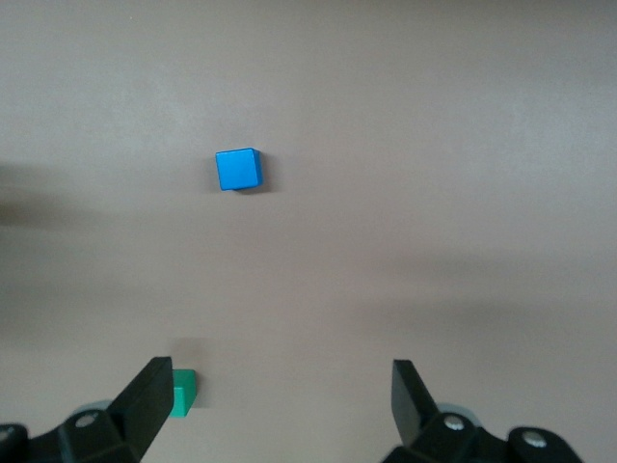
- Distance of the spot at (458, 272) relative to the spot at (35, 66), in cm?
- About 66.0cm apart.
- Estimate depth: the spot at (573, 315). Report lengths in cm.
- 55.7cm, roughly.
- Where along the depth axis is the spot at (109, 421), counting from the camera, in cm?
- I'd estimate 11.1cm.
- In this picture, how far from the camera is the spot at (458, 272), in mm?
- The depth is 548mm.
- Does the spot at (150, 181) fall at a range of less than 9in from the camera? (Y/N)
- N
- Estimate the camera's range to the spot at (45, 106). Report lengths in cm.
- Roughly 51.4cm.
